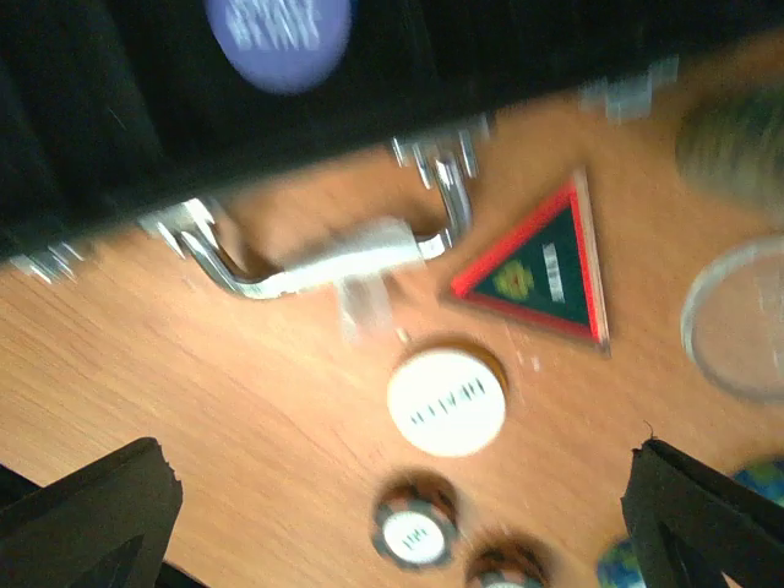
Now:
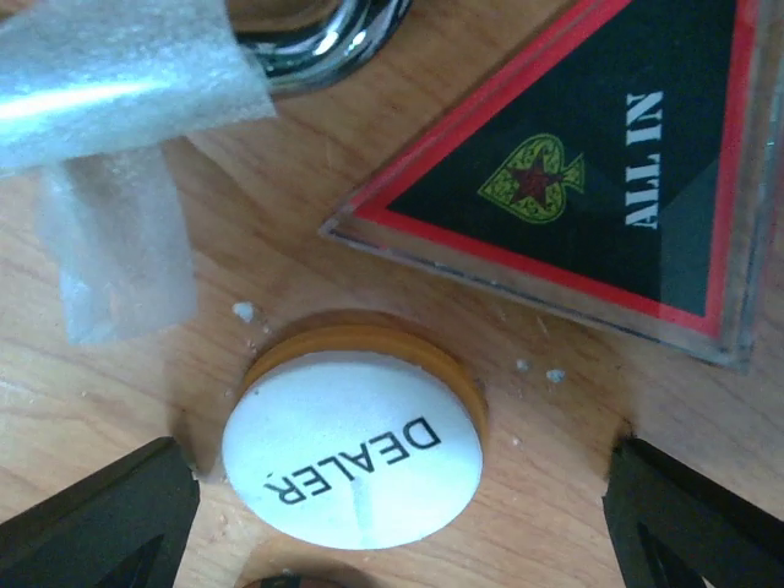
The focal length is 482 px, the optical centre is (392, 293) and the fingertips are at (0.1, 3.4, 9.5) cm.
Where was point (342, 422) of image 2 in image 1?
[441, 381]
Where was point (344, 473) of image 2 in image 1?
[442, 407]
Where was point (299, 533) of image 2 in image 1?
[419, 445]
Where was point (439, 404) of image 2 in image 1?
[483, 373]
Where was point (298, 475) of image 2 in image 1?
[421, 408]
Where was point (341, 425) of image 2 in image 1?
[441, 382]
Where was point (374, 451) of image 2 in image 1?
[455, 395]
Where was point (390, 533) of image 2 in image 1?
[462, 441]
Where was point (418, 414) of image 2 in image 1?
[474, 377]
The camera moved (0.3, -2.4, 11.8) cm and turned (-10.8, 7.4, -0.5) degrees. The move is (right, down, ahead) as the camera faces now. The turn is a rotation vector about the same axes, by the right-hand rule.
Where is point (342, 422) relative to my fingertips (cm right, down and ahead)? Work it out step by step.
Match in image 1: (441, 381)
Lens distortion: small
Without the rotation = (441, 381) rotated by (10.8, -7.4, 0.5) degrees = (378, 289)
Shift in y = 289 - 422 = -133 px
Pixels from centre = 289 - 293 = -4 px
Depth = (focal length · move down - pixels from centre · move ahead) / shift = (482 · (-2.4) - (-4) · 11.8) / (-133) = (-1156.8 - (-47.2)) / (-133) = -1109.6 / (-133) = 8.3 cm
Right of the camera = (x - centre x) · depth / focal length = (342 - 392) · 8.3 / 482 = -0.9 cm
Down from the camera = (y - centre y) · depth / focal length = (422 - 293) · 8.3 / 482 = 2.2 cm
Offset = (right, down, depth) - fingertips = (-0.9, 2.2, 8.3) - (0.1, 3.4, 9.5) = (-1.0, -1.2, -1.2) cm
Would closing now pinch that exact spot? maybe
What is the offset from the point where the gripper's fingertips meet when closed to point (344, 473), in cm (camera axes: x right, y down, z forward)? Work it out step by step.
Match in image 1: (442, 407)
Lens distortion: small
Without the rotation = (442, 407) rotated by (10.8, -7.4, 0.5) degrees = (378, 314)
Shift in y = 314 - 473 = -159 px
Pixels from centre = 314 - 293 = 21 px
Depth = (focal length · move down - pixels from centre · move ahead) / shift = (482 · (-2.4) - 21 · 11.8) / (-159) = (-1156.8 - 247.8) / (-159) = -1404.6 / (-159) = 8.8 cm
Right of the camera = (x - centre x) · depth / focal length = (344 - 392) · 8.8 / 482 = -0.9 cm
Down from the camera = (y - centre y) · depth / focal length = (473 - 293) · 8.8 / 482 = 3.3 cm
Offset = (right, down, depth) - fingertips = (-0.9, 3.3, 8.8) - (0.1, 3.4, 9.5) = (-1.0, -0.1, -0.7) cm
Would closing now pinch that exact spot? yes
